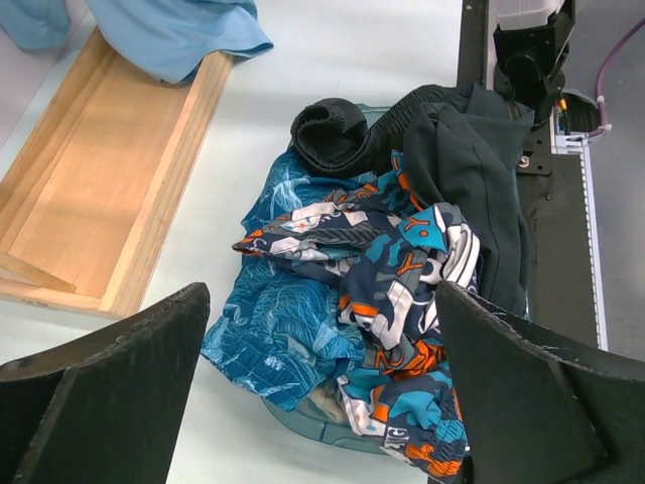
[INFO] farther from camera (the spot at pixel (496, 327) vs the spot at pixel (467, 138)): The spot at pixel (467, 138).
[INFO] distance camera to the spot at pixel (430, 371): 31.4 cm.
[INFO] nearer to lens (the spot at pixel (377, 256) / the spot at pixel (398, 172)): The spot at pixel (377, 256).
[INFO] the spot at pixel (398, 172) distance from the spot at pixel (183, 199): 31.8 cm.
